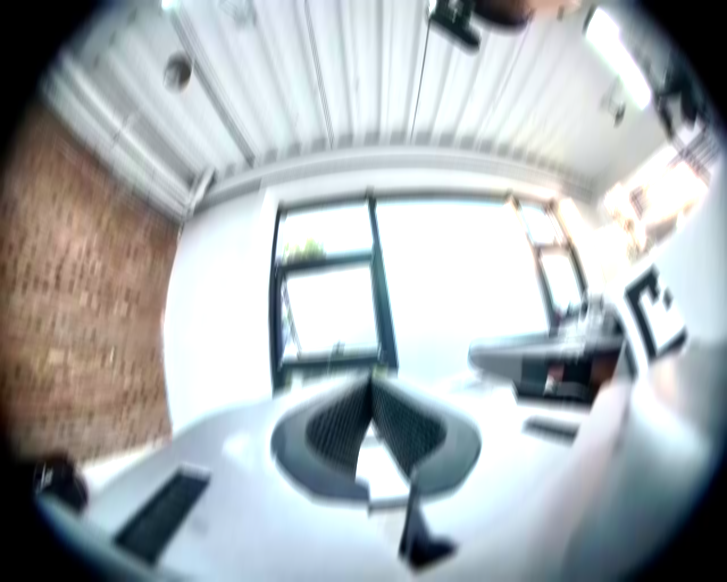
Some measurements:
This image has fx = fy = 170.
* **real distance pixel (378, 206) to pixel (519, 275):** 1.60 m
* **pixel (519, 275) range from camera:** 1.41 m
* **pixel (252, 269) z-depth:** 1.11 m
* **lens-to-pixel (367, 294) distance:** 1.52 m
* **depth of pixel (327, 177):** 1.33 m
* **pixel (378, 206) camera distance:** 1.58 m
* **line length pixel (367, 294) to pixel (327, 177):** 1.10 m
